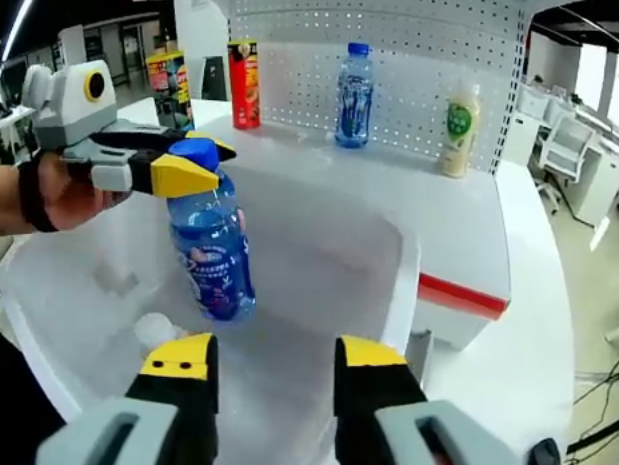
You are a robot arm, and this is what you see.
(1) depth from camera for the white pegboard display stand at <400, 23>
A) 11.8 centimetres B) 78.1 centimetres C) 22.2 centimetres D) 41.6 centimetres
Solution: D) 41.6 centimetres
(2) Camera-to-point <352, 179> range?
A) 63.8 centimetres B) 45.1 centimetres
Solution: B) 45.1 centimetres
(3) Let me know the depth of point <218, 190>.
A) 21.2 centimetres B) 65.7 centimetres C) 37.4 centimetres D) 115.6 centimetres
Solution: A) 21.2 centimetres
(4) How far into the scene is point <66, 281>, counting from the camera?
A) 125.4 centimetres B) 27.8 centimetres C) 59.0 centimetres D) 13.1 centimetres
Solution: B) 27.8 centimetres
